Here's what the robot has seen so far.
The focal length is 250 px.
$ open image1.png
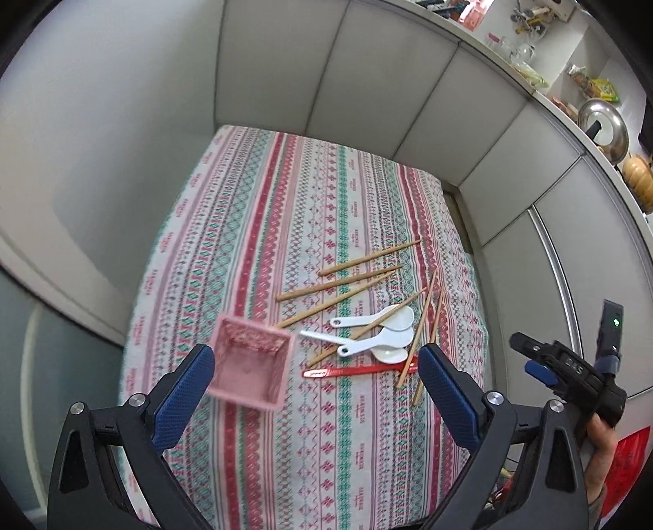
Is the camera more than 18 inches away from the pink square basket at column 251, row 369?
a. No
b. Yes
a.
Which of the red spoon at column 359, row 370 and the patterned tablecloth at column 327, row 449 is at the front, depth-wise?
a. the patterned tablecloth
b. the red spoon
a.
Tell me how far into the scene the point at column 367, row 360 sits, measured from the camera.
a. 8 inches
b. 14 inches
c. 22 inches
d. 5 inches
b.
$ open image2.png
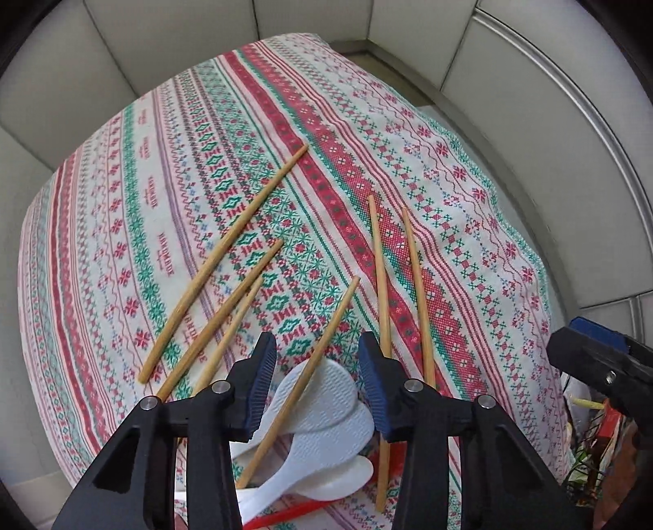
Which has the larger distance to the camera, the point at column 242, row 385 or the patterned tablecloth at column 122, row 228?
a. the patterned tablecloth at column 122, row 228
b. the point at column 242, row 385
a.
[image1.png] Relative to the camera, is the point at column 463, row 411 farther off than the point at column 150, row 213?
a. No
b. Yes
a.
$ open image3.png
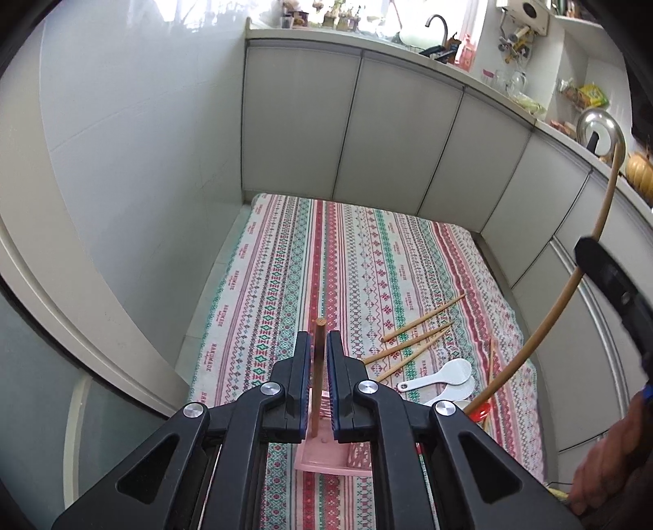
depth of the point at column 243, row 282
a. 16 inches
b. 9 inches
a.
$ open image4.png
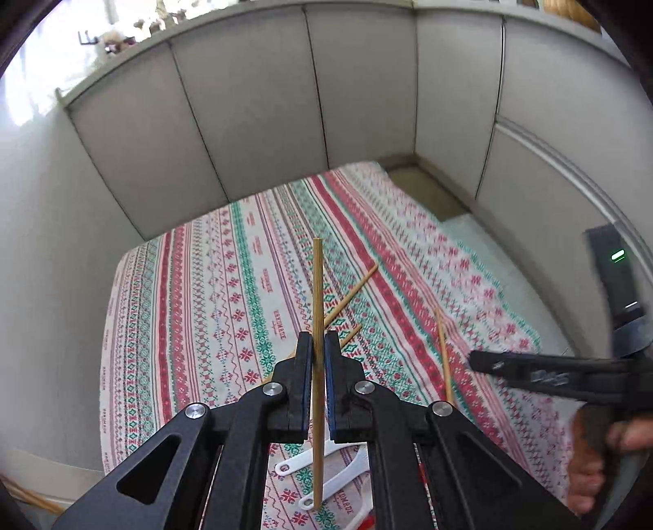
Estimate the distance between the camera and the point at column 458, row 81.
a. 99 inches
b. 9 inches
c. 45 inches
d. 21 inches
d.
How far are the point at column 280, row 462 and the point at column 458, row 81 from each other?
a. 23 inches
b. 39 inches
b.
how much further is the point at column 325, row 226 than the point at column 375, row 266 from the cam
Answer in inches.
2 inches
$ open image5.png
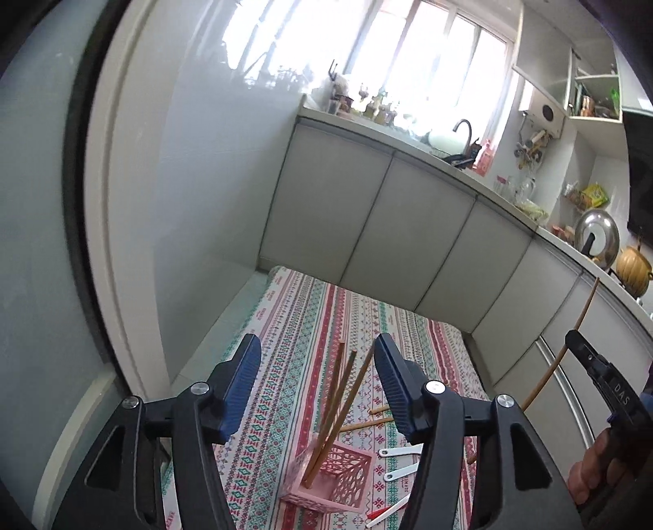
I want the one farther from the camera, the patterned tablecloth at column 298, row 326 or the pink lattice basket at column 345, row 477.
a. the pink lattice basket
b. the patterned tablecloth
b.
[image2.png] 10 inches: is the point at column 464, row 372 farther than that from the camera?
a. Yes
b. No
b.
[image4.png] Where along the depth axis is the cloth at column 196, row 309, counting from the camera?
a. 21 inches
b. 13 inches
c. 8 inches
b.
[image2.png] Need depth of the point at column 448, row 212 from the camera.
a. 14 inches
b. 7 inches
b.
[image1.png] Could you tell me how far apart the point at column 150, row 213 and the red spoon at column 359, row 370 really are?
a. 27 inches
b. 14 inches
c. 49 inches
a.
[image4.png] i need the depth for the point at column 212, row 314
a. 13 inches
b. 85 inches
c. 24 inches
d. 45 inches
a.
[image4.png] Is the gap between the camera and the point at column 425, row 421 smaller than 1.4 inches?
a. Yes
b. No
b.
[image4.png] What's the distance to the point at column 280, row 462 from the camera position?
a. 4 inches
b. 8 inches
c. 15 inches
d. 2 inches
b.
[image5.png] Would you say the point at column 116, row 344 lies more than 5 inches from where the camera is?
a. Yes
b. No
a.
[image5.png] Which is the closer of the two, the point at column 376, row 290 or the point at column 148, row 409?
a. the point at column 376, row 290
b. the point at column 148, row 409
b.
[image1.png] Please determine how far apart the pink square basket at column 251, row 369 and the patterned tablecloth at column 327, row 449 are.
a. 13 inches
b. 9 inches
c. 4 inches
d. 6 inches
d.
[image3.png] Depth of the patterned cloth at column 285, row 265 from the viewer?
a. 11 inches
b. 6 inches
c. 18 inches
c.
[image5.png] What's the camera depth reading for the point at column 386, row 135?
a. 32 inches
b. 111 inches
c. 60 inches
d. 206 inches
a.
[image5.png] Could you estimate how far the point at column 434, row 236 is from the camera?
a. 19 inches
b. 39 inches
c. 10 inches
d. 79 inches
b.
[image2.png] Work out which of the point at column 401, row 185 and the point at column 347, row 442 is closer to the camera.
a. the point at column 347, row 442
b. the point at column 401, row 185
a.
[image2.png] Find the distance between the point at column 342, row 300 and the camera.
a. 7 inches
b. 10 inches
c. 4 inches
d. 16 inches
a.
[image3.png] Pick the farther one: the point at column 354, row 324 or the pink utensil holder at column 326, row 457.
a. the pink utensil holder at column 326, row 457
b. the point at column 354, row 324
b.
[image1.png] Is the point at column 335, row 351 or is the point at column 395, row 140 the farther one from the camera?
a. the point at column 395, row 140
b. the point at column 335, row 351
a.
